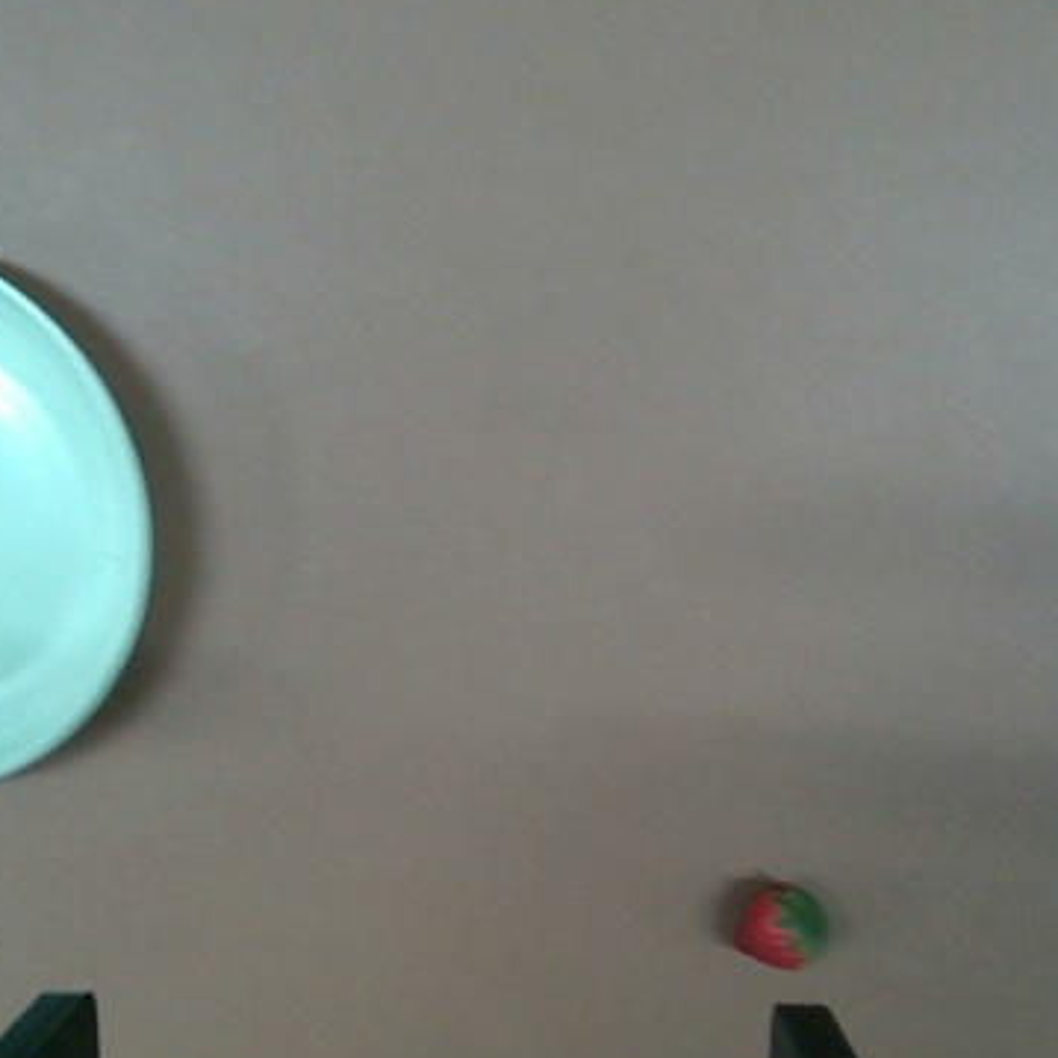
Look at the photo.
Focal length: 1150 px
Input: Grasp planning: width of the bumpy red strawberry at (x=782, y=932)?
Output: 1.2 in.
